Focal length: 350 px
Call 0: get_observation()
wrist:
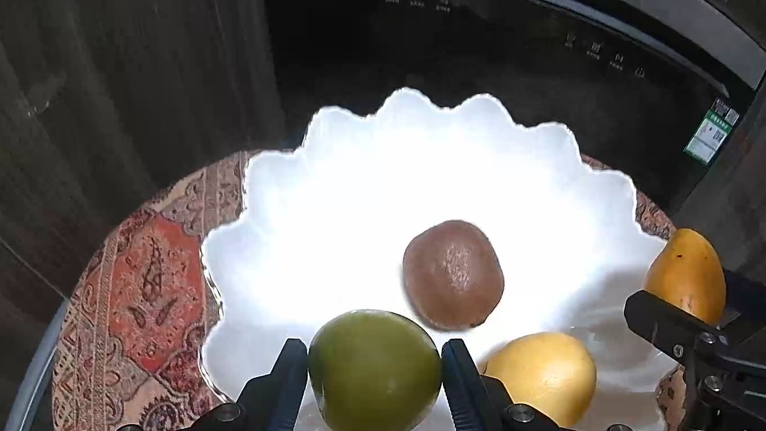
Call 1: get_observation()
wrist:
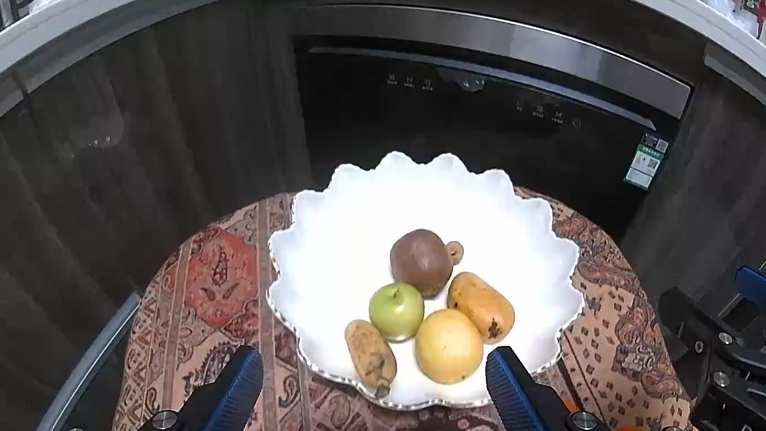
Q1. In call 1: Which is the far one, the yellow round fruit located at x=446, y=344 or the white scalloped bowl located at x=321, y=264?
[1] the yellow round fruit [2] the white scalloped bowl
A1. [2]

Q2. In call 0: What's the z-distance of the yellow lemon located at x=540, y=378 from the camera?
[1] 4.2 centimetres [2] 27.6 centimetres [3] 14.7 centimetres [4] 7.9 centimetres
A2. [3]

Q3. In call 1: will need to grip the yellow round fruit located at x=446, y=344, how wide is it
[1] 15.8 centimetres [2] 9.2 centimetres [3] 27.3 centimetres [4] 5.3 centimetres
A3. [4]

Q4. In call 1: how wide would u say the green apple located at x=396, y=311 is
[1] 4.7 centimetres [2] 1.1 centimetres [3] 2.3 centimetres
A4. [1]

